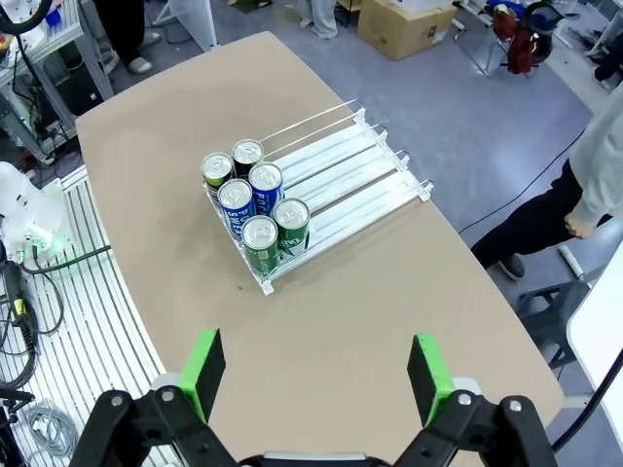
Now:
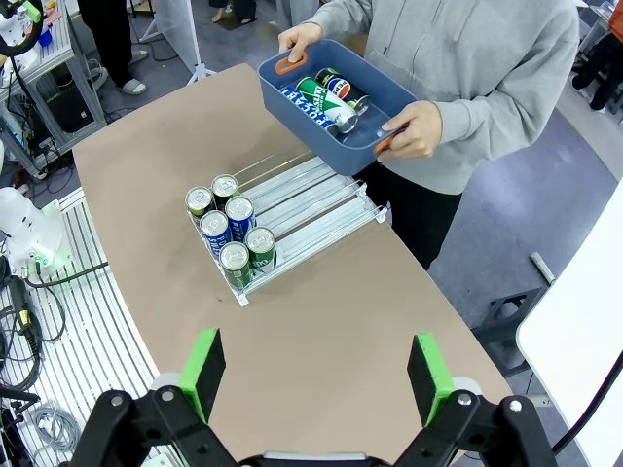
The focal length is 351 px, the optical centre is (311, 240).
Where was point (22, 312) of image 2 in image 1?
[17, 301]
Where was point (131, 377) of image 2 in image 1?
[135, 375]
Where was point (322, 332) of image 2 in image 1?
[361, 326]
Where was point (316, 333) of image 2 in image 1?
[354, 327]
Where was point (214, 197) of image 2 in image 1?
[235, 164]
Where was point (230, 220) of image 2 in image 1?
[254, 190]
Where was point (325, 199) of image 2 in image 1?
[364, 173]
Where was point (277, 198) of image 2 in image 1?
[309, 170]
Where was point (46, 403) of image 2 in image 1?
[41, 402]
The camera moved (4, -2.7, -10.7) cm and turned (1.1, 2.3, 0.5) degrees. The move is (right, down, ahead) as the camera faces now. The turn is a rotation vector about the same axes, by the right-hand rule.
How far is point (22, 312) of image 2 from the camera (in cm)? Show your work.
Match in image 1: (17, 301)
Lens distortion: too large to triangulate
Depth by eye ≈ 71.1 cm
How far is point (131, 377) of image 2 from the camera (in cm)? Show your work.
Match in image 1: (135, 375)
Lens distortion: too large to triangulate
Depth by eye ≈ 73.1 cm
